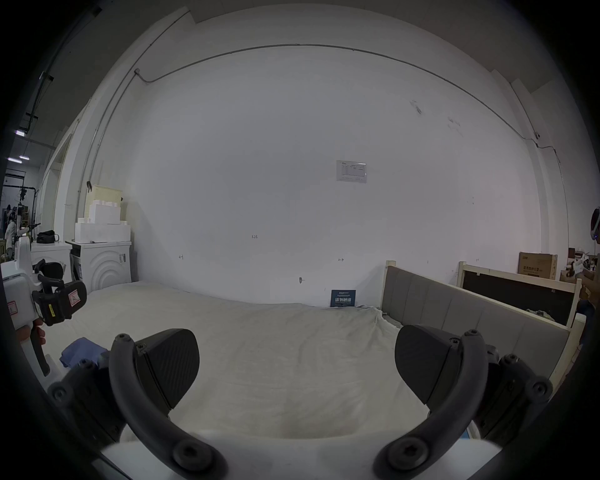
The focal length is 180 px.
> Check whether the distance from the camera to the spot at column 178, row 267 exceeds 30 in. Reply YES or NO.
YES
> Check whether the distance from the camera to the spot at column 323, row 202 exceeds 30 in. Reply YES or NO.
YES
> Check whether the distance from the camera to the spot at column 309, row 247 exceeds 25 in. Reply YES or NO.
YES
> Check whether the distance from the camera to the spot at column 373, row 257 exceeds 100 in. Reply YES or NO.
NO
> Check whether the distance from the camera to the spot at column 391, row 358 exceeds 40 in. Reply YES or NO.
NO
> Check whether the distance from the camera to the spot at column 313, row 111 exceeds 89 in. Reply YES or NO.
NO
